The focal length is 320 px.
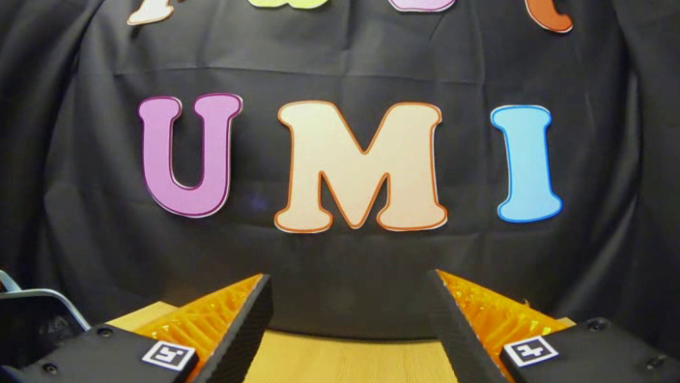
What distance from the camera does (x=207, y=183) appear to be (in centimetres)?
64.0

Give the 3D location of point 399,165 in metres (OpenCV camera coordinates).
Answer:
(0.130, -0.062, 0.669)

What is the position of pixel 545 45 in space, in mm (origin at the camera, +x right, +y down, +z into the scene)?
(585, -437, 641)

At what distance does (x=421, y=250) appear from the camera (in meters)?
0.669

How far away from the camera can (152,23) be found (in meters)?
0.654

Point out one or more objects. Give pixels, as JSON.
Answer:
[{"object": "raised lid", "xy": [17, 320]}]

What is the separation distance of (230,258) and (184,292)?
0.190m

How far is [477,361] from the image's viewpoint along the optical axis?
0.266ft

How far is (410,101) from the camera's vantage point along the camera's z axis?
2.205 feet

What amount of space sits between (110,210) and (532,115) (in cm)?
113.0

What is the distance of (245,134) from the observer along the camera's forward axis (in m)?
0.647

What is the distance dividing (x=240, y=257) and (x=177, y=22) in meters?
0.723

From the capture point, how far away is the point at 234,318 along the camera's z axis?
0.120 meters

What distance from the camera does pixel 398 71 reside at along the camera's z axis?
2.198 ft

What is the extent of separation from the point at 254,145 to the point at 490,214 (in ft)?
1.842
